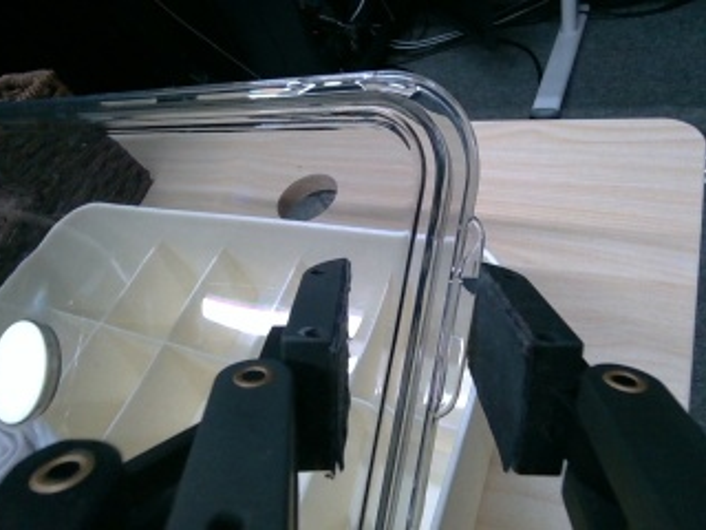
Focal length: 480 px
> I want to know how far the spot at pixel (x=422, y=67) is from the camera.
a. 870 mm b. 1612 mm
b
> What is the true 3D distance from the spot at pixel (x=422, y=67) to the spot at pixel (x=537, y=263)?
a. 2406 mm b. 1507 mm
b
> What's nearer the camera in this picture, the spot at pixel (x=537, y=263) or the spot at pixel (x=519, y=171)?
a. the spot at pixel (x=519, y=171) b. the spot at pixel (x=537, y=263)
b
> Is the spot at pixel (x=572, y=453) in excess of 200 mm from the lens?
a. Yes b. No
b
